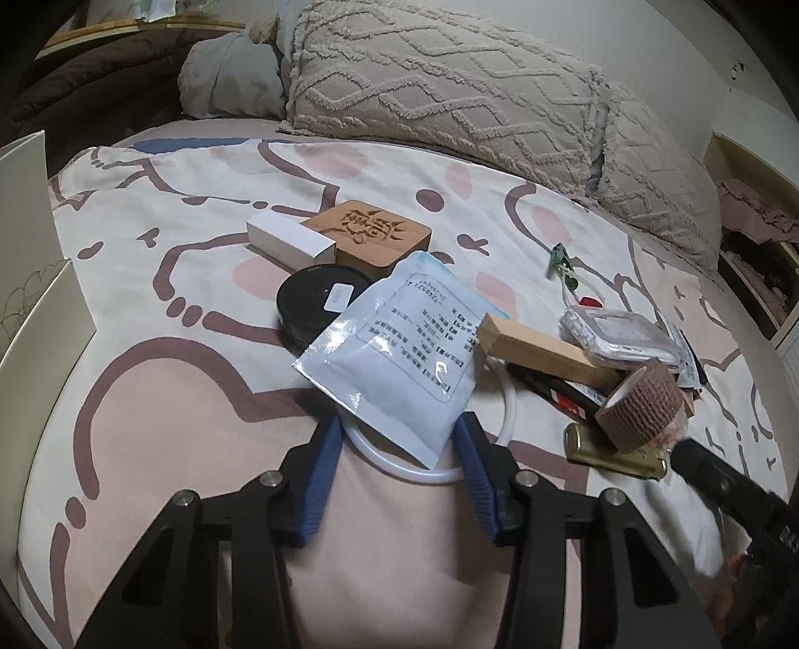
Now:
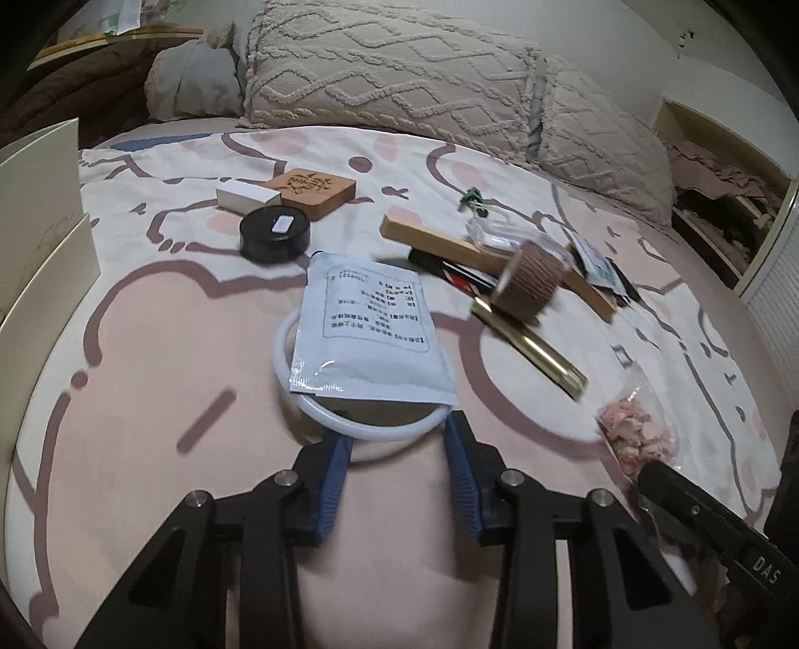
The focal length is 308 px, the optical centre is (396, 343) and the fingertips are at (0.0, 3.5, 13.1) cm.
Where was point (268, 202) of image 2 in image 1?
[318, 257]
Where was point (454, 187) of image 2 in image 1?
[536, 241]
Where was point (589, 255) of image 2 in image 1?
[674, 337]
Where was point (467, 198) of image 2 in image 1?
[555, 261]
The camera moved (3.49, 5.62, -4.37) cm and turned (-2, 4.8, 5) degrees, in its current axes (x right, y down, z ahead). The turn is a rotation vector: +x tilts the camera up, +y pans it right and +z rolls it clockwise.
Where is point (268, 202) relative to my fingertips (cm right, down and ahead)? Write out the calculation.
In image 1: (318, 257)
Lens distortion: too large to triangulate
Estimated depth ~ 19.6 cm
Right of the camera ~ -9.4 cm
Down from the camera ~ -10.4 cm
From the fingertips = (right, down, depth) - fingertips = (-9.4, -10.4, 19.6) - (0.0, 3.5, 13.1) = (-9.4, -13.9, 6.5) cm
Between the fingers? no
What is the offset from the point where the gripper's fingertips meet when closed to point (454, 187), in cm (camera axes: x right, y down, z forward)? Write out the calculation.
In image 1: (536, 241)
Lens distortion: too large to triangulate
Estimated depth ~ 29.1 cm
Right of the camera ~ 6.1 cm
Down from the camera ~ -16.4 cm
From the fingertips = (right, down, depth) - fingertips = (6.1, -16.4, 29.1) - (0.0, 3.5, 13.1) = (6.1, -19.9, 16.0) cm
Between the fingers? no
